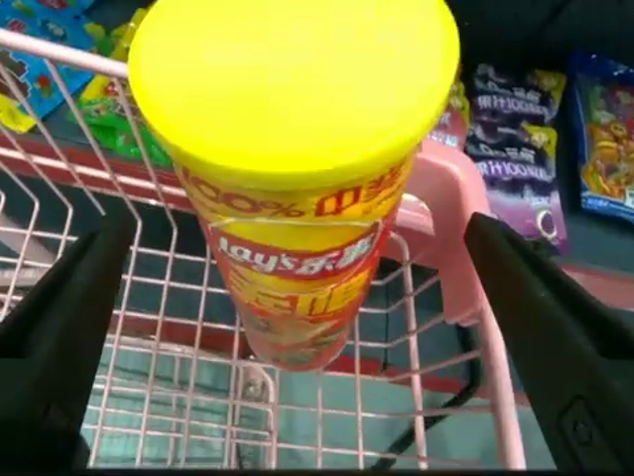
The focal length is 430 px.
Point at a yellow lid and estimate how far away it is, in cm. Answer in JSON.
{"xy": [291, 87], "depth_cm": 8.6}
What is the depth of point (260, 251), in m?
0.115
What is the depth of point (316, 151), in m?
0.082
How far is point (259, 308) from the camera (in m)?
0.159
